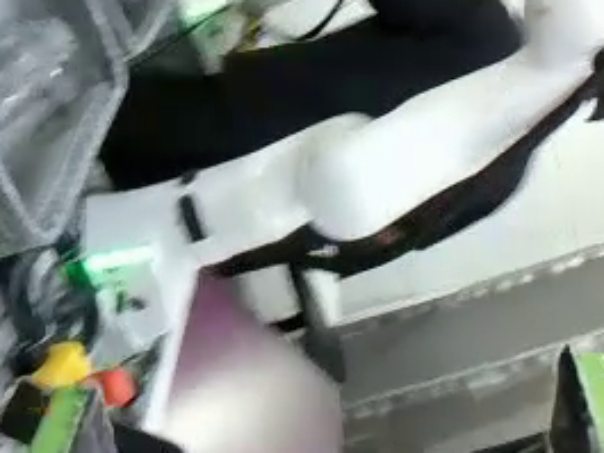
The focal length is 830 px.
Who's closer to the camera, the spot at pixel (431, 442) or the spot at pixel (242, 28)?
Answer:
The spot at pixel (242, 28)
Who's closer to the camera, the spot at pixel (584, 33) or the spot at pixel (395, 290)?
Answer:
The spot at pixel (584, 33)
For the log: distance between the spot at pixel (242, 28) and the spot at pixel (463, 408)? Use m.
Answer:
Approx. 2.11 metres
What depth would a depth sensor at the camera report for the spot at pixel (573, 153)? Use m.
Answer:
Approx. 3.64 metres
Find the depth of the spot at pixel (463, 408). Use m.
Answer:
Approx. 3.58 metres
Measure the straight-line distance from the spot at pixel (573, 153) to the spot at pixel (431, 442). Use m.
Answer:
Approx. 1.43 metres
Is the gap between the camera and the spot at pixel (450, 385) smaller than 2 metres? Return a boolean.
Answer:
False
The spot at pixel (584, 33) is how far from the spot at pixel (450, 385)? Use m.
Answer:
Approx. 3.01 metres
